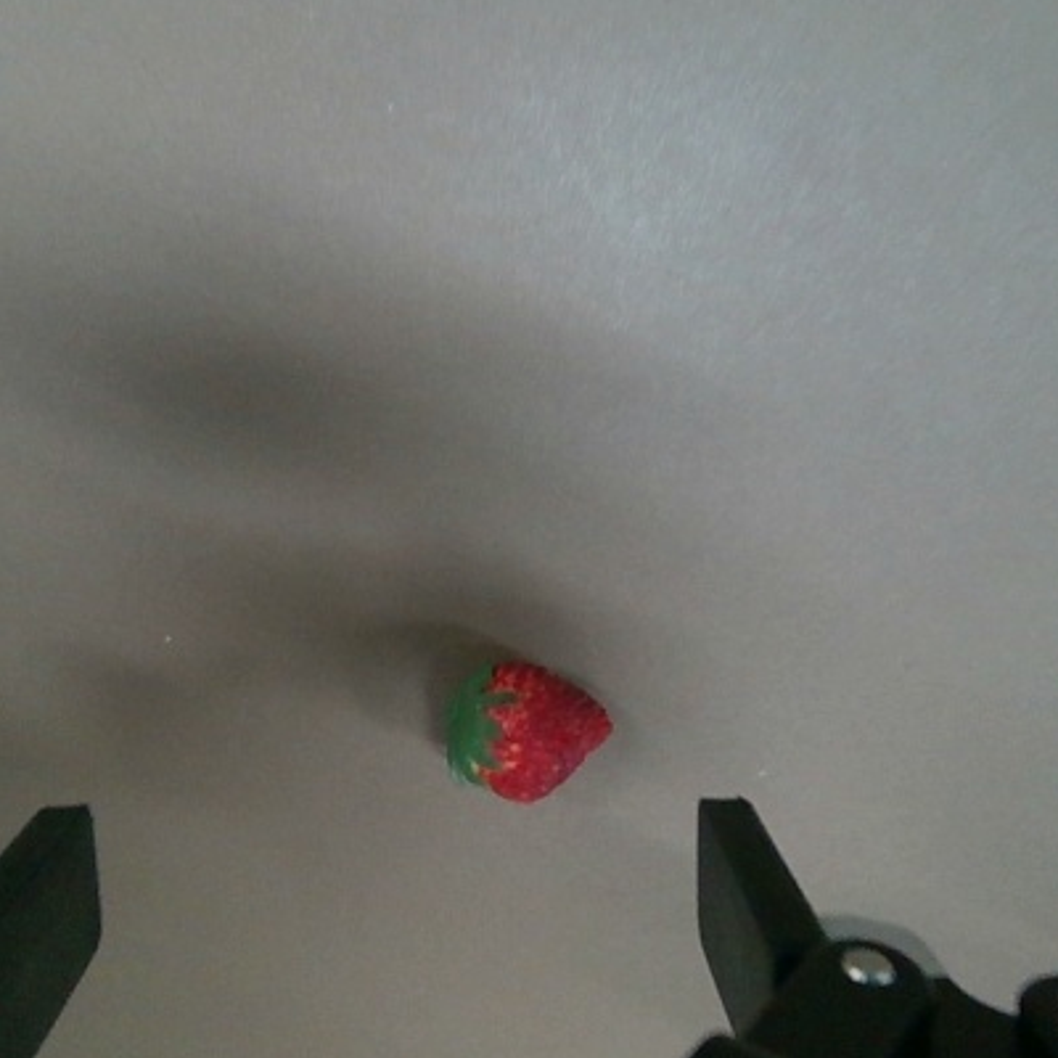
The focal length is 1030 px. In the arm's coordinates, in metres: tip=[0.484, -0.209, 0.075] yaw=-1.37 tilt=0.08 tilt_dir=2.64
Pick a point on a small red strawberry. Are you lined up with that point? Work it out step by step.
Small red strawberry: at (522, 728)
Spot straight below the gripper: (435, 633)
Error right in the picture ≈ 0.021 m
Error up in the picture ≈ -0.014 m
Picture right, in the arm's axes = (cos(yaw), sin(yaw)) = (cos(-1.37), sin(-1.37)) = (0.199, -0.980)
Picture up, in the arm's axes = (-sin(yaw), cos(yaw)) = (0.980, 0.199)
Move = error right × picture right + error up × picture up = 0.021 × (0.199, -0.980) + (-0.014) × (0.980, 0.199) = (-0.010, -0.023) m
New position = tip + move = (0.484, -0.209) + (-0.010, -0.023) = (0.474, -0.232) m
Distance to move = √((-0.010)² + (-0.023)²) = 0.025 m
Lined up (within 0.02 m)? 0.025 ≥ 0.02, so no
